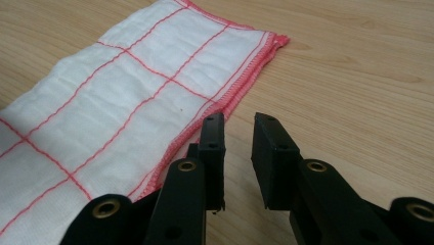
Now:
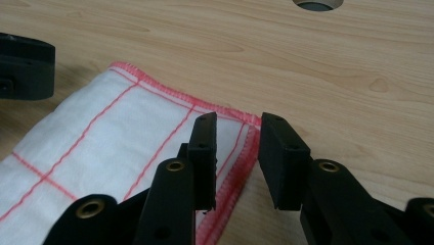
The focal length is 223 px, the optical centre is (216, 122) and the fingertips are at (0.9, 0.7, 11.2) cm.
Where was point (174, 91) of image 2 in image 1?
[213, 15]
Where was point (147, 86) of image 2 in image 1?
[194, 10]
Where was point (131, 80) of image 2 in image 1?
[182, 5]
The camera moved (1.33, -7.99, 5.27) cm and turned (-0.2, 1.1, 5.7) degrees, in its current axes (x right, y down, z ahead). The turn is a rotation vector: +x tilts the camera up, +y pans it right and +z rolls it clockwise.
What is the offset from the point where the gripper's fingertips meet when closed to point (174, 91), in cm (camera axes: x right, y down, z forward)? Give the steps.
Match in image 1: (213, 15)
Lens distortion: small
Without the rotation = (213, 15) rotated by (0.2, -1.1, -5.7) degrees = (198, 15)
Shift in y = 15 − 91 = -76 px
Pixels from centre = 15 − 122 = -107 px
Depth = (focal length × move down − pixels from centre × move ahead) / shift = (223 × (-7.99) − (-107) × 5.27) / (-76) = (-1781.77 − (-563.89)) / (-76) = -1217.88 / (-76) = 16.0 cm
Right of the camera = (x − centre x) × depth / focal length = (174 − 216) × 16.0 / 223 = -3.0 cm
Down from the camera = (y − centre y) × depth / focal length = (91 − 122) × 16.0 / 223 = -2.2 cm
From the fingertips = (right, down, depth) − fingertips = (-3.0, -2.2, 16.0) − (0.9, 0.7, 11.2) = (-3.9, -2.9, 4.8) cm
Would closing now pinch that exact spot? no
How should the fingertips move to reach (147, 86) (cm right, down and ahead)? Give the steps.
Match in image 1: (194, 10)
Lens distortion: small
Without the rotation = (194, 10) rotated by (0.2, -1.1, -5.7) degrees = (179, 12)
Shift in y = 12 − 86 = -74 px
Pixels from centre = 12 − 122 = -110 px
Depth = (focal length × move down − pixels from centre × move ahead) / shift = (223 × (-7.99) − (-110) × 5.27) / (-74) = (-1781.77 − (-579.7)) / (-74) = -1202.07 / (-74) = 16.2 cm
Right of the camera = (x − centre x) × depth / focal length = (147 − 216) × 16.2 / 223 = -5.0 cm
Down from the camera = (y − centre y) × depth / focal length = (86 − 122) × 16.2 / 223 = -2.6 cm
From the fingertips = (right, down, depth) − fingertips = (-5.0, -2.6, 16.2) − (0.9, 0.7, 11.2) = (-5.9, -3.3, 5.0) cm
Would closing now pinch that exact spot? no
